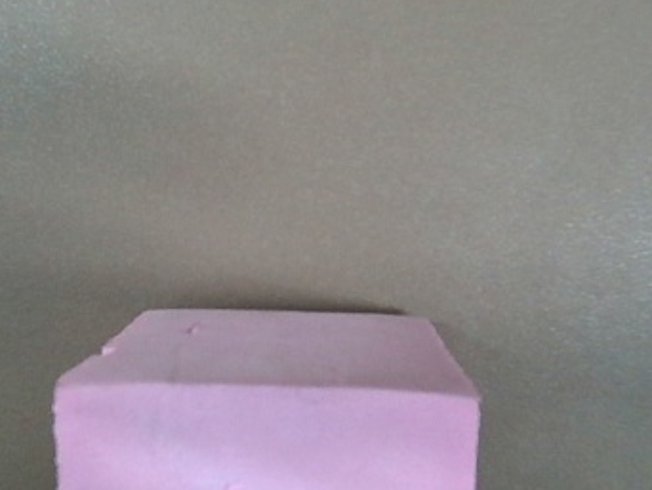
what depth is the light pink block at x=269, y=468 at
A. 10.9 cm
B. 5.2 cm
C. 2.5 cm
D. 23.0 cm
A. 10.9 cm
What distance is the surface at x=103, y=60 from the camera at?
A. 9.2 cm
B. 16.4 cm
B. 16.4 cm
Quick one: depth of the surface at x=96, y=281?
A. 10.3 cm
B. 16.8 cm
B. 16.8 cm
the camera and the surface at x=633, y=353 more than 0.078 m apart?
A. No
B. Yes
B. Yes
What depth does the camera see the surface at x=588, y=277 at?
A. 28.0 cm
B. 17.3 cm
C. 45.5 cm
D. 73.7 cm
B. 17.3 cm
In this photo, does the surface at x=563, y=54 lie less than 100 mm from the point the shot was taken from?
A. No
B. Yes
A. No
